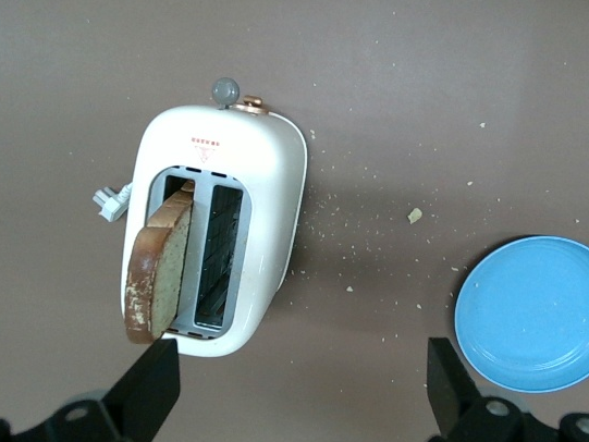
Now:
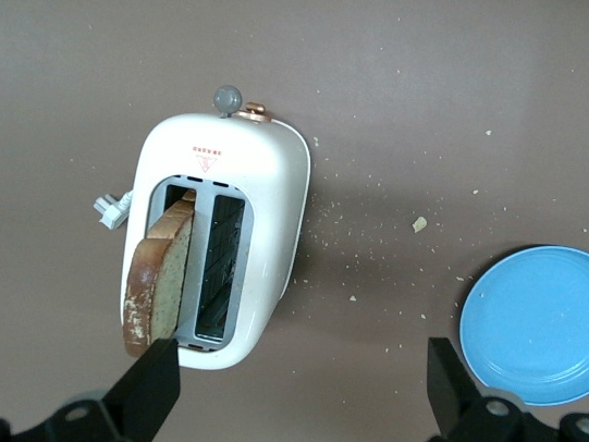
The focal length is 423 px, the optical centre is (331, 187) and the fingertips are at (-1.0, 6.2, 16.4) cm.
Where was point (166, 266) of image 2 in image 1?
[166, 254]
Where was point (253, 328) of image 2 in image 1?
[251, 317]
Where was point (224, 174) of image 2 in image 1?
[222, 165]
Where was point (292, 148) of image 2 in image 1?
[289, 140]
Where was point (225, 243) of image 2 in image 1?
[224, 233]
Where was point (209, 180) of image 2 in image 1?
[207, 170]
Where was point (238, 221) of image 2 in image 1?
[237, 212]
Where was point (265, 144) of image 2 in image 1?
[262, 135]
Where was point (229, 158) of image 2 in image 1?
[227, 149]
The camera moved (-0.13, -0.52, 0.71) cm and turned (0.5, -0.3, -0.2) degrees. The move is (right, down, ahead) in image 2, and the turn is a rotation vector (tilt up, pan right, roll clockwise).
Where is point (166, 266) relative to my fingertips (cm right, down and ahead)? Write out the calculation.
Match in image 1: (166, 254)
Lens distortion: small
Without the rotation = (166, 254) rotated by (-0.5, 0.3, 0.2) degrees = (168, 257)
Disparity in y = 257 - 266 = -9 px, too small to triangulate
Depth ~ 30.5 cm
Right of the camera = (x - centre x) * depth / focal length = (166 - 331) * 30.5 / 423 = -11.9 cm
Down from the camera = (y - centre y) * depth / focal length = (266 - 187) * 30.5 / 423 = 5.7 cm
From the fingertips = (right, down, depth) - fingertips = (-11.9, 5.7, 30.5) - (-1.0, 6.2, 16.4) = (-10.9, -0.5, 14.1) cm
Between the fingers? no
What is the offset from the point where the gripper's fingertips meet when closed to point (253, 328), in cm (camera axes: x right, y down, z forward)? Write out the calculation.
Match in image 1: (251, 317)
Lens distortion: small
Without the rotation = (251, 317) rotated by (-0.5, 0.3, 0.2) degrees = (253, 321)
Disparity in y = 321 - 328 = -7 px, too small to triangulate
Depth ~ 36.4 cm
Right of the camera = (x - centre x) * depth / focal length = (253 - 331) * 36.4 / 423 = -6.7 cm
Down from the camera = (y - centre y) * depth / focal length = (328 - 187) * 36.4 / 423 = 12.1 cm
From the fingertips = (right, down, depth) - fingertips = (-6.7, 12.1, 36.4) - (-1.0, 6.2, 16.4) = (-5.7, 5.9, 20.0) cm
Between the fingers? no
